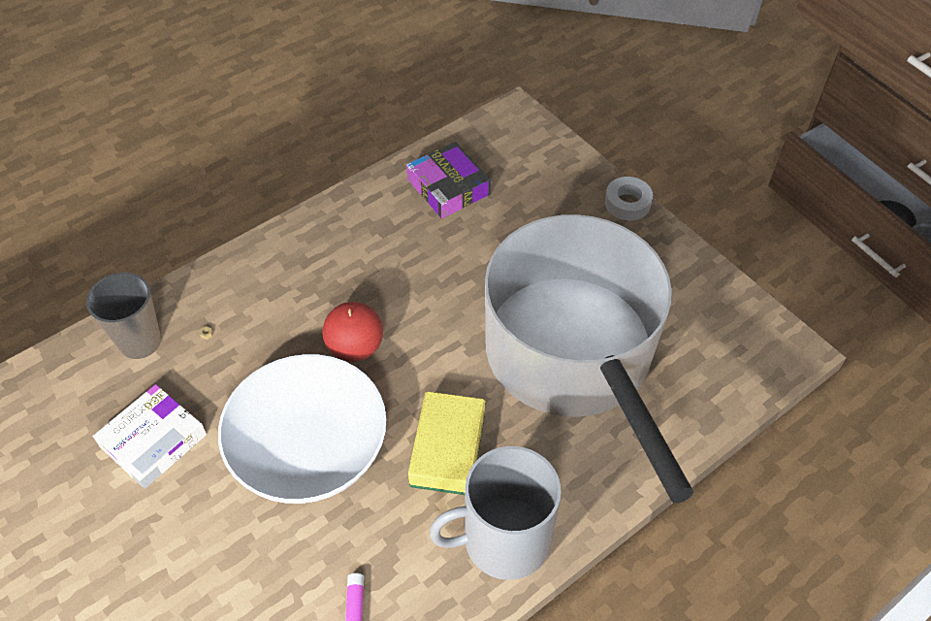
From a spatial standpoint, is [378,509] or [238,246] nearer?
[378,509]

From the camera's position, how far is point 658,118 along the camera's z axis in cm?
222.5

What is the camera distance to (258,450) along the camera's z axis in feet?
3.364

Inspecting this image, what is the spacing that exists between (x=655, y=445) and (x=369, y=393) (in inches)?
12.57

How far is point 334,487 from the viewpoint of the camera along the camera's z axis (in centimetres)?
98.9

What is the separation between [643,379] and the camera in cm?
107.9

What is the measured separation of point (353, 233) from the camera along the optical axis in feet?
3.988

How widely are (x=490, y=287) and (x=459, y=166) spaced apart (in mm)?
243

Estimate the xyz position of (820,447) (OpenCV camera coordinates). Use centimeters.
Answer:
(64.2, 24.8, 172.2)

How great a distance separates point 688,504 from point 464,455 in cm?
78.8

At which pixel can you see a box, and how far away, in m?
(448, 179), 1.230 m

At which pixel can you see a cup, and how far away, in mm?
[121, 304], 1093 mm

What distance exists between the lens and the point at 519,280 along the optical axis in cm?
114.3

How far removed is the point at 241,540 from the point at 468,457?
247mm

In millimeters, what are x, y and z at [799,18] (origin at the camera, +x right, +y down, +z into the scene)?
(857, -747, 2445)

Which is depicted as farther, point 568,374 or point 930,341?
point 930,341

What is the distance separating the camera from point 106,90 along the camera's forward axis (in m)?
2.276

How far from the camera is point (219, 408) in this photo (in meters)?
1.065

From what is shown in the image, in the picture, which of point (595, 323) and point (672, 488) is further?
point (595, 323)
